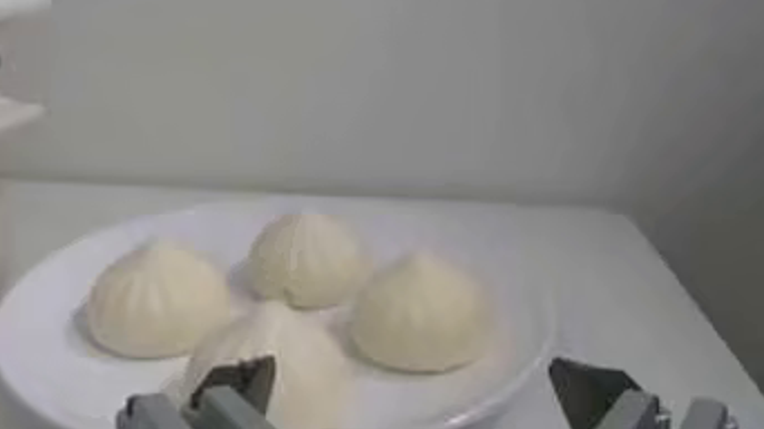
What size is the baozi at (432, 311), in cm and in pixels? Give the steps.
Actual size ≈ 7.6 cm
Edge pixels: (351, 311), (492, 311)
Size in the image = 492 − 351 = 141 px
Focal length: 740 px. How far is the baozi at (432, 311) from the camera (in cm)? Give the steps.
Depth = focal length × actual size / size in the image = 740 × 7.6 / 141 = 39.9 cm
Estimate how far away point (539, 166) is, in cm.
67.3
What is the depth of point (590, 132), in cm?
66.0
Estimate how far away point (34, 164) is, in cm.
69.4
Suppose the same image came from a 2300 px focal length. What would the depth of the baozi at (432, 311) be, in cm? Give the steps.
Depth = focal length × actual size / size in the image = 2300 × 7.6 / 141 = 124.0 cm
